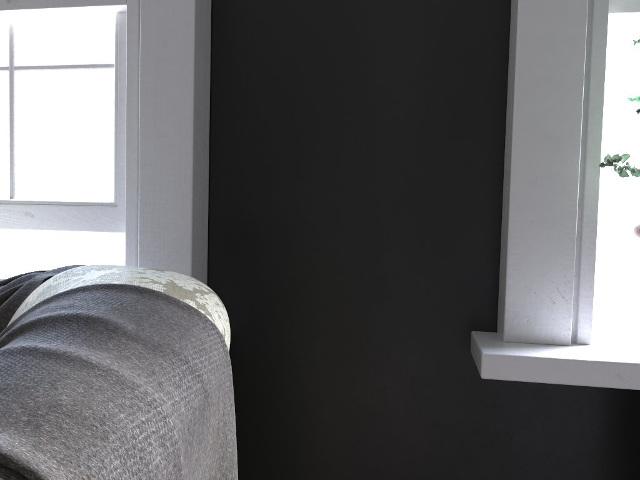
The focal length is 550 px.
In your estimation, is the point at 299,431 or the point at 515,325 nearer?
the point at 515,325

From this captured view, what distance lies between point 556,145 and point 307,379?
1.03 meters

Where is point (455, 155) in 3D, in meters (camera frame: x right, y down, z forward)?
(0.41, -0.29, 1.69)

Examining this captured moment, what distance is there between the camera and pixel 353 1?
1723 millimetres

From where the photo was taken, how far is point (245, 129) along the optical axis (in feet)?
5.91

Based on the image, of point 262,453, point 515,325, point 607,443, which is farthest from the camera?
point 262,453

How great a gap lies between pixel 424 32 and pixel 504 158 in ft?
1.50

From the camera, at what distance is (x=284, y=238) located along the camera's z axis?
180 centimetres

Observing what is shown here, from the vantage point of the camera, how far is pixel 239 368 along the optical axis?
72.7 inches

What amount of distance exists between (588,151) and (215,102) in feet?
3.74

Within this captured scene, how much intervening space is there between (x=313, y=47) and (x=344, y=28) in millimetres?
111

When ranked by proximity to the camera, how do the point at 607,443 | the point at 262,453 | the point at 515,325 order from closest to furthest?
the point at 515,325 → the point at 607,443 → the point at 262,453

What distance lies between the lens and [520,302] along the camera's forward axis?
1.54 m

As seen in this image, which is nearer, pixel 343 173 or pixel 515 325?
pixel 515 325

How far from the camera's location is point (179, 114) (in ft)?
5.56

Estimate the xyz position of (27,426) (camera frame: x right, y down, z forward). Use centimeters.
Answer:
(-27, 16, 52)

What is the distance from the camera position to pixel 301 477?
1.83 m

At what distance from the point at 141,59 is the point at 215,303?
109 centimetres

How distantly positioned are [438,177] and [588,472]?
997mm

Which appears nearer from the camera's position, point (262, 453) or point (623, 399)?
point (623, 399)

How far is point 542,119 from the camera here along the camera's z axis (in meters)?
1.51

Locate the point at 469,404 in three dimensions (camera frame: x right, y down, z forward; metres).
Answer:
(0.46, 0.47, 1.72)

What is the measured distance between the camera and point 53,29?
6.15 feet
